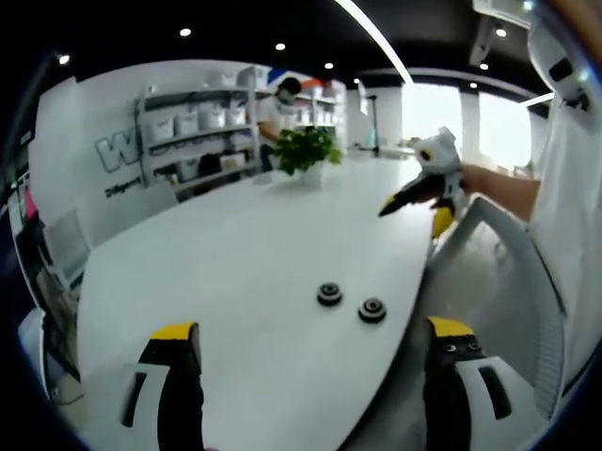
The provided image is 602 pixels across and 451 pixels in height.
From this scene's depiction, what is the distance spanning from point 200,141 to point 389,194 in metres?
2.608

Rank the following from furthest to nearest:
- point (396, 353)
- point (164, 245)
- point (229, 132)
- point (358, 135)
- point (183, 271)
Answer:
point (358, 135), point (229, 132), point (164, 245), point (183, 271), point (396, 353)

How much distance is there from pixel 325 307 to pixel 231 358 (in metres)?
0.172

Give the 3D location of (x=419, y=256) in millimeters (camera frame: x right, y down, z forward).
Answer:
(259, 62, 404)

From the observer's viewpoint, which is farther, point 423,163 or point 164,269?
point 164,269

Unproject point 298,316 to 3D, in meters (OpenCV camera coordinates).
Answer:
(-0.014, 0.138, 0.300)

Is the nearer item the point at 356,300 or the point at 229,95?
the point at 356,300

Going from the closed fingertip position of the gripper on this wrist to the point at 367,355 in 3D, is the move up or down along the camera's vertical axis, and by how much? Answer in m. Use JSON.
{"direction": "down", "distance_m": 0.112}

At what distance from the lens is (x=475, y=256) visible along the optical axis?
278mm

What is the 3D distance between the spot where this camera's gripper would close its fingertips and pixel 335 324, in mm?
189

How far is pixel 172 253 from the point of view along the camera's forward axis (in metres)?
0.502

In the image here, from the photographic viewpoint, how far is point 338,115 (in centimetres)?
411.0

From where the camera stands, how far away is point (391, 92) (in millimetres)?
3930

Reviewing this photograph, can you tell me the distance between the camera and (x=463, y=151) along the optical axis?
11.273 ft

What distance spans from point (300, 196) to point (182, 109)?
2.395 m

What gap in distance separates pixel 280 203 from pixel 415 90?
17.035 ft

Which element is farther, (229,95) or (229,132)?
(229,132)

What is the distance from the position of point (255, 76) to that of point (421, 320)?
9.772ft

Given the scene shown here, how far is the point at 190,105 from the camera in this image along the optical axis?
194.8 cm

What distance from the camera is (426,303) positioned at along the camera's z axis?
31.0 centimetres

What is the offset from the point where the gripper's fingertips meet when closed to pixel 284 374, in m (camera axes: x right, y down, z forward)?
(-0.033, 0.129, 0.094)

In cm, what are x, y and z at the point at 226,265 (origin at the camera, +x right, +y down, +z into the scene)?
(-19.0, 8.3, 43.9)

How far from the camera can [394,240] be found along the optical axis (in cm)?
47.9

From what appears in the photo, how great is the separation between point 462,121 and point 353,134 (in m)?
2.969

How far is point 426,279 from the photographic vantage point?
36.2 cm

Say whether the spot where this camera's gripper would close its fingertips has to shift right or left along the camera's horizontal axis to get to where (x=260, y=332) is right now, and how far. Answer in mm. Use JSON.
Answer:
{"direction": "left", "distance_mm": 76}

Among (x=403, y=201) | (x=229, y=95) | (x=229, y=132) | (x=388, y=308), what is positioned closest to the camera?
(x=388, y=308)
